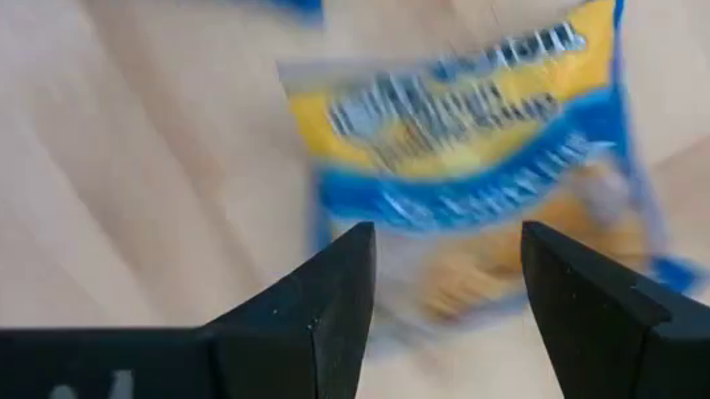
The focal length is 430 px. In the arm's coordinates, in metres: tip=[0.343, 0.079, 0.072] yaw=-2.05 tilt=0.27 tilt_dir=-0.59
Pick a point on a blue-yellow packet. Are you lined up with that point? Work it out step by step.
Blue-yellow packet: at (455, 161)
Going straight down, the gripper lands at: (439, 207)
Offset right in the picture ≈ 0.006 m
Offset up in the picture ≈ 0.015 m
Picture right, in the arm's axes = (cos(yaw), sin(yaw)) = (cos(-2.05), sin(-2.05)) = (-0.461, -0.887)
Picture up, in the arm's axes = (-sin(yaw), cos(yaw)) = (0.887, -0.461)
Move = offset right × picture right + offset up × picture up = 0.006 × (-0.461, -0.887) + 0.015 × (0.887, -0.461) = (0.011, -0.012) m
New position = tip + move = (0.343, 0.079) + (0.011, -0.012) = (0.354, 0.067) m
Distance to move = √(0.011² + (-0.012)²) = 0.016 m
Lined up (within 0.02 m)? 0.016 < 0.02, so yes
